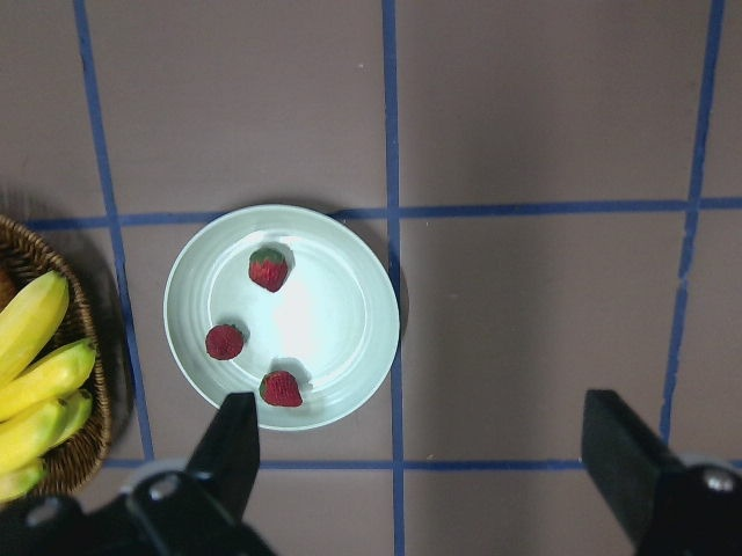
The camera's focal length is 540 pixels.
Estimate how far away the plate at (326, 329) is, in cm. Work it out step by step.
Actual size ~ 19.4 cm
Edges: (173, 267), (390, 364)
Size in pixels = sqrt((390 - 173)**2 + (364 - 267)**2) = 238 px
Distance from the camera = focal length * actual size / size in pixels = 540 * 19.4 / 238 = 44.0 cm
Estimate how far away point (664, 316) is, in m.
0.454
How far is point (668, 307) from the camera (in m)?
0.452
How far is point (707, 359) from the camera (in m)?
0.462
